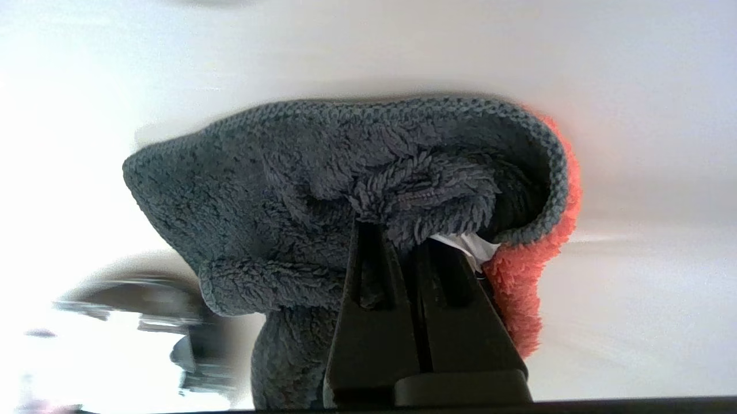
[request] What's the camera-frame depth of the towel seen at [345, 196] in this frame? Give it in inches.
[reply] Looks like 5.0 inches.
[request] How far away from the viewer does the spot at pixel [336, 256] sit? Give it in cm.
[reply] The spot at pixel [336, 256] sits about 13.4 centimetres away.
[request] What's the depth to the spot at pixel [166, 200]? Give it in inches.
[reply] Close to 5.4 inches.
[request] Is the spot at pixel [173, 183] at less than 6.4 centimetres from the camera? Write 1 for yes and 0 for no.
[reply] 0
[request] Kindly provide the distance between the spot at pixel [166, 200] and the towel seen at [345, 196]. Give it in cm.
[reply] They're about 6.8 centimetres apart.
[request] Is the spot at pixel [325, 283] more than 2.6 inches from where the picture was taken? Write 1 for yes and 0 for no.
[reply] 1
